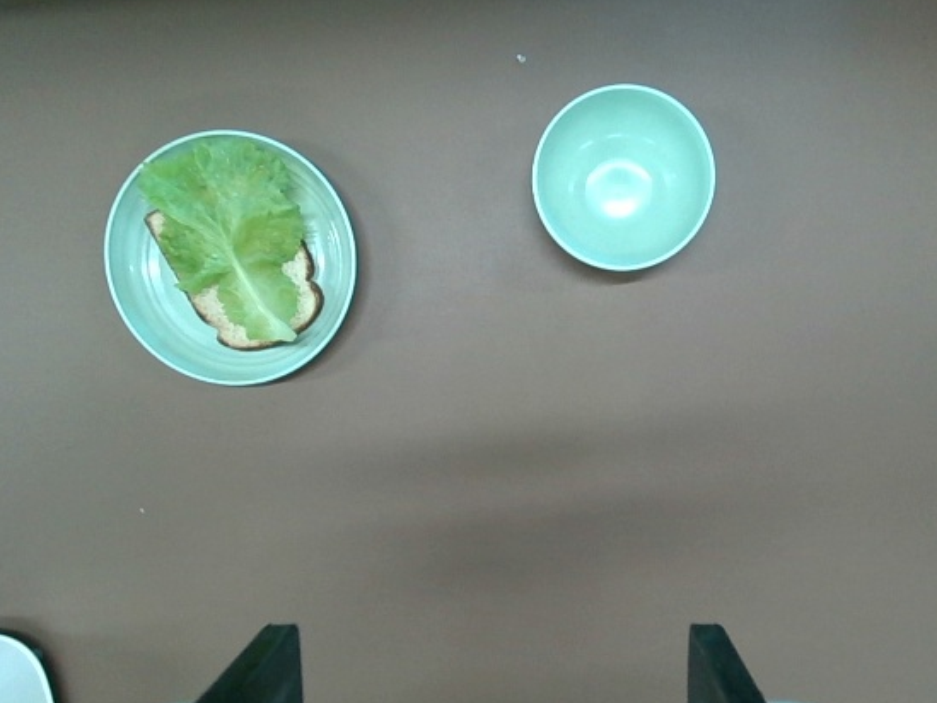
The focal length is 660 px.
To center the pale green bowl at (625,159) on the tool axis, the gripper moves 3.1 inches to the right and 8.4 inches up.
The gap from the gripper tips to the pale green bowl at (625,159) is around 17.5 inches.
